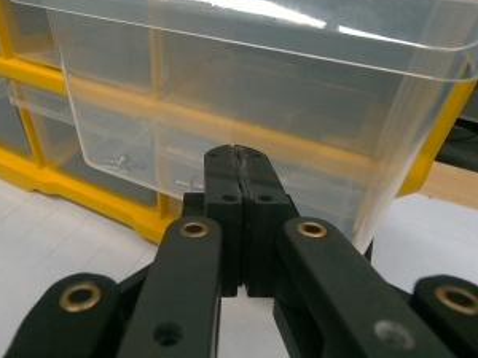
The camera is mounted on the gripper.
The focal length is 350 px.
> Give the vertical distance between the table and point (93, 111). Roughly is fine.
Its height is 11 cm.
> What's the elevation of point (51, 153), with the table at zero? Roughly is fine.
Its height is 4 cm.
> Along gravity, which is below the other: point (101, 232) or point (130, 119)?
It's point (101, 232).
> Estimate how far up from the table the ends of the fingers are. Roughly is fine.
The drop is 14 cm.
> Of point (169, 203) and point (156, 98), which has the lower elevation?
Point (169, 203) is lower.
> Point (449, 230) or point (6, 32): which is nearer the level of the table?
Point (449, 230) is lower.
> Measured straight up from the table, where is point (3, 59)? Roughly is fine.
Its height is 12 cm.
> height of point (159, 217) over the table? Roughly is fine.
Its height is 3 cm.
